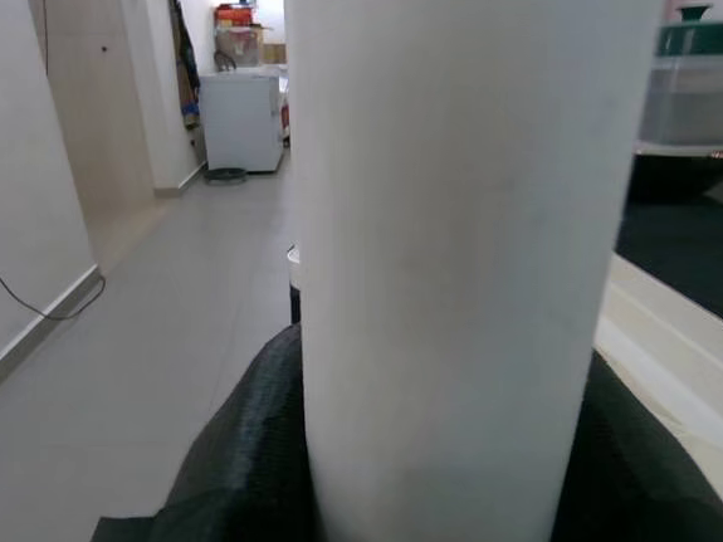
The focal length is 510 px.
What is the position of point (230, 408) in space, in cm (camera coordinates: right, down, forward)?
(-1.7, 1.8, 6.8)

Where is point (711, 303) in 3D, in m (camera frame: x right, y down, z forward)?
(0.358, 0.033, 0.509)

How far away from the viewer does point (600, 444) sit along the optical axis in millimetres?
61

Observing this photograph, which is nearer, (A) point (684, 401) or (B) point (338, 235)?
(B) point (338, 235)

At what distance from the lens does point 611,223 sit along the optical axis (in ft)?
0.201

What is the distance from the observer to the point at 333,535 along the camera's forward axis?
0.206ft

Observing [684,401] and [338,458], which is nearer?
[338,458]

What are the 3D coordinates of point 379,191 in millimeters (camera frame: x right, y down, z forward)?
(2, -9, 57)

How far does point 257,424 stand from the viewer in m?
0.063

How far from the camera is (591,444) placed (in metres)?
0.062

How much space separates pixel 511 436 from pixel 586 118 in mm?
37

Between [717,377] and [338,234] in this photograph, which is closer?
[338,234]

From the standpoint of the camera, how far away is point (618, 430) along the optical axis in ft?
0.202

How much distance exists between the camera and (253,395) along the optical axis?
67 mm

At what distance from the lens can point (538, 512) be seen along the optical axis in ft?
0.201

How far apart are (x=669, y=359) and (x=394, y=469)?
42.0cm

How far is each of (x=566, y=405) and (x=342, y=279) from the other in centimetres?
3.1

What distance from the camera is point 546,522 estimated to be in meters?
0.062
